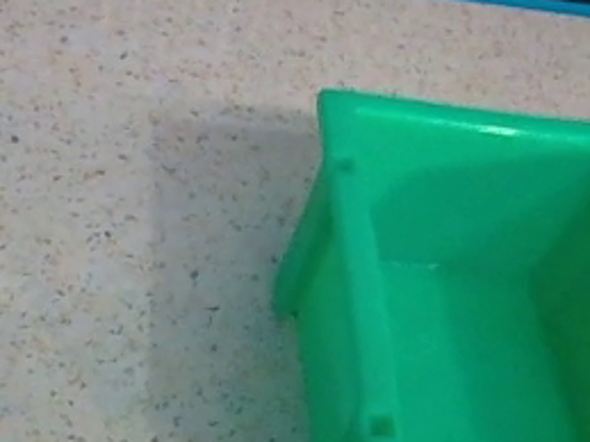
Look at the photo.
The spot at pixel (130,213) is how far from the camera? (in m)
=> 0.348
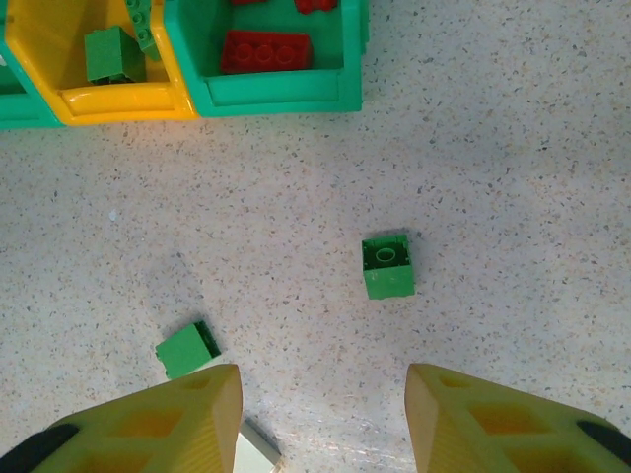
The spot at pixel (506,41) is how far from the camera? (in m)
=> 0.272
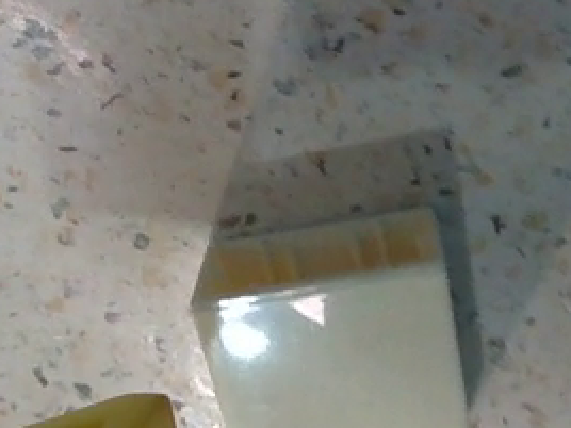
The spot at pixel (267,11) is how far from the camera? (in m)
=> 0.103
